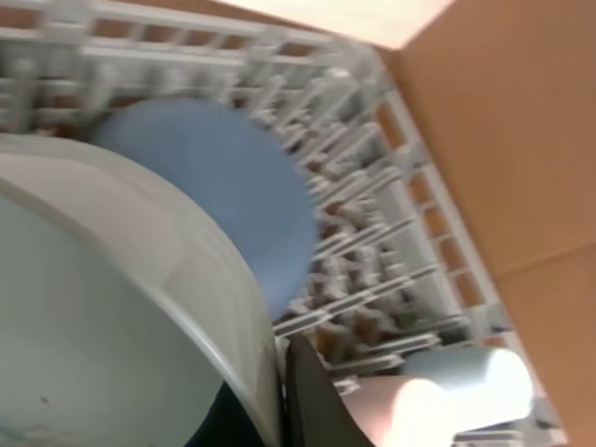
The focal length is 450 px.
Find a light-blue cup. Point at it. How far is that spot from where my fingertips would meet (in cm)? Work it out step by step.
Where the fingertips would meet: at (277, 373), depth ≈ 9.5 cm
Light-blue cup: at (192, 139), depth ≈ 32.3 cm
Forward = object depth - fingertip depth = 32.3 - 9.5 = 22.8 cm
Right of the fingertips ≈ -6.2 cm
Down from the fingertips ≈ -8.6 cm
Total distance = √(forward² + right² + down²) = √(22.8² + (-6.2)² + (-8.6)²) = 25.1 cm
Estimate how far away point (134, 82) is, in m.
0.404
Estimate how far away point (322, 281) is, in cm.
44.3
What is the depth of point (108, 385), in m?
0.130
